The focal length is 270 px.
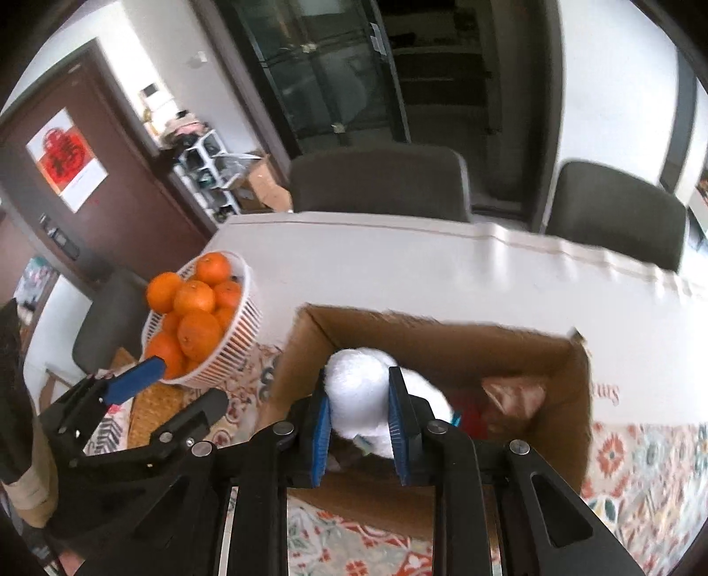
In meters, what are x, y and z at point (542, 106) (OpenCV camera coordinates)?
(0.828, -0.891, 0.762)

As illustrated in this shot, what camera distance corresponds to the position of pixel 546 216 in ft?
3.495

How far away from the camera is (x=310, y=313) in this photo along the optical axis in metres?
0.230

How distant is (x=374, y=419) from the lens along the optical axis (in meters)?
0.110

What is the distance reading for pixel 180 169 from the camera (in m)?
1.360

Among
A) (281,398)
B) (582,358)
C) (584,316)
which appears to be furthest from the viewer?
(584,316)

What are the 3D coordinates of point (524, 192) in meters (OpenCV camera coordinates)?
(0.957, -0.645, 1.264)

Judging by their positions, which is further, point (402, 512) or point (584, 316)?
point (584, 316)

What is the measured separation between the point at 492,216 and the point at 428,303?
48.86 inches

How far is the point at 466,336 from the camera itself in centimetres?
18.7

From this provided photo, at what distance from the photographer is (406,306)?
37.8 cm

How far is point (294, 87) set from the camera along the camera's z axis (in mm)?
1065

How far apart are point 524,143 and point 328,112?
1.033 metres

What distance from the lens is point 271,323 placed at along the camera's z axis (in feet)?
1.385

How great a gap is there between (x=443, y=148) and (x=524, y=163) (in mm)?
1156

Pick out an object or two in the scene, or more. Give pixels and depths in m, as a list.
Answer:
- white plush toy (359,390): 0.109 m
- open cardboard box (425,338): 0.206 m

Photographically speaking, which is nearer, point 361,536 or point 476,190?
point 361,536

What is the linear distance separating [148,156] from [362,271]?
5.827 feet
